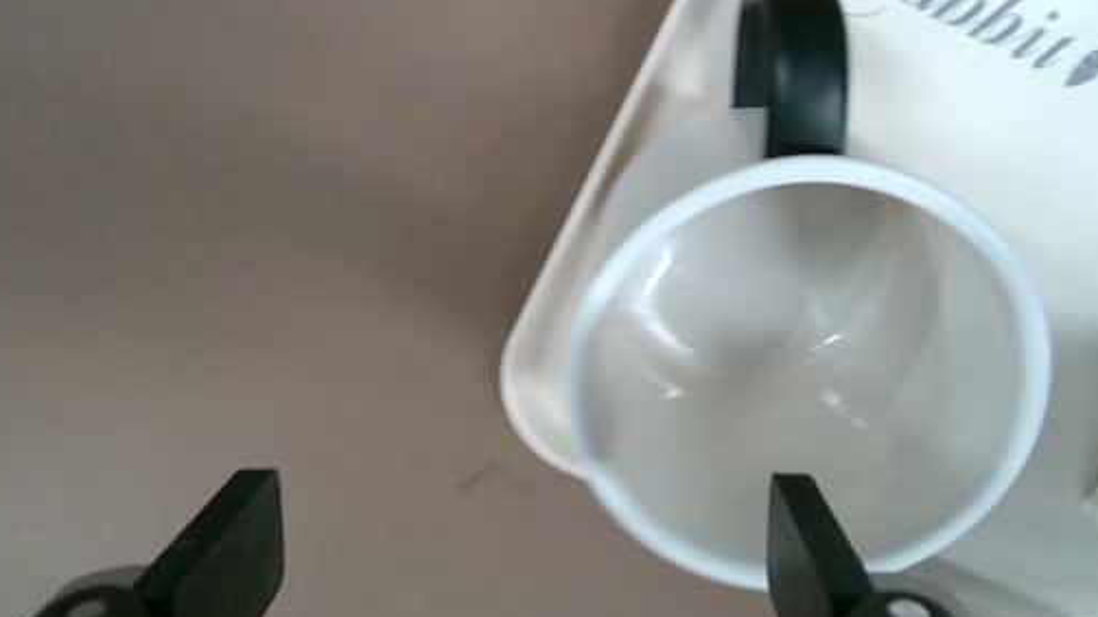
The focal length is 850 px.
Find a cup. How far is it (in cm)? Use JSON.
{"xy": [797, 309], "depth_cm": 25.1}
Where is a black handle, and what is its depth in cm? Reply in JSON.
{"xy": [792, 38], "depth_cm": 16.1}
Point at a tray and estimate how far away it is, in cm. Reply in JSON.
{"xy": [1059, 5], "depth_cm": 22.4}
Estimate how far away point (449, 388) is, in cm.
27.1
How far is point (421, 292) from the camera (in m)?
0.262
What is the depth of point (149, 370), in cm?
27.5
